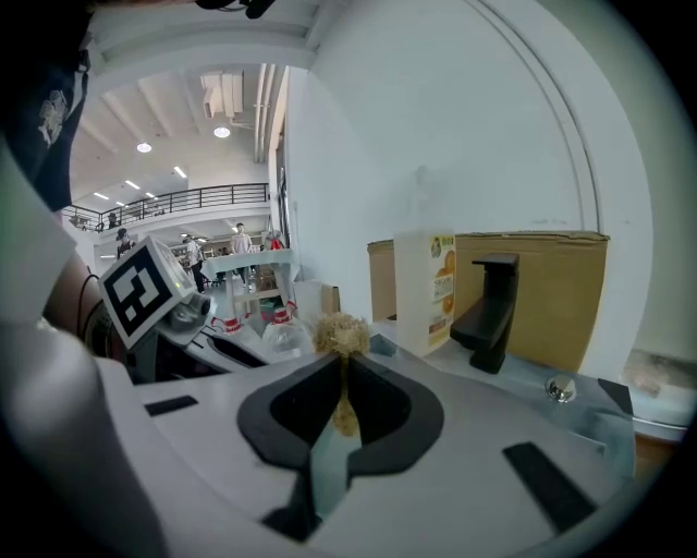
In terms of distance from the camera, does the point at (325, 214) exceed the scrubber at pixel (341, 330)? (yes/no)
Yes.
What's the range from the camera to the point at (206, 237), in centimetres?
~455.6cm.
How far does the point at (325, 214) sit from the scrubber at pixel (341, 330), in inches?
~37.9in.
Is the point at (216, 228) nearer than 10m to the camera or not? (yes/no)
Yes.
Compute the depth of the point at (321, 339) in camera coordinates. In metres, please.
~0.113m.
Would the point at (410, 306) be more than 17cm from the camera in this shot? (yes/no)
Yes.
